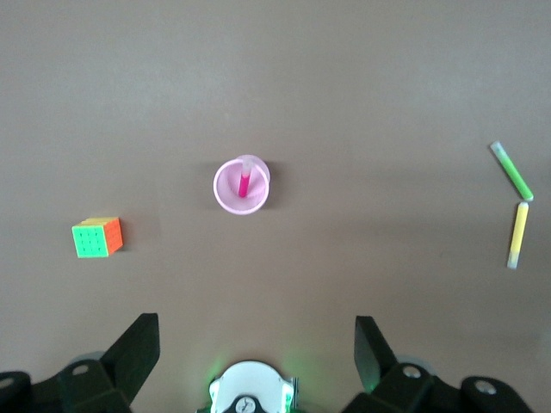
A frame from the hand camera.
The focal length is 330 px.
The camera sees the surface at <137, 346> at a depth of 12.8 cm.
The direct distance between the surface at <488, 40> and the marker at <244, 182> works out to 48.2 cm.
The extra depth of the surface at <317, 391> over the surface at <487, 154> is 14.1 cm.
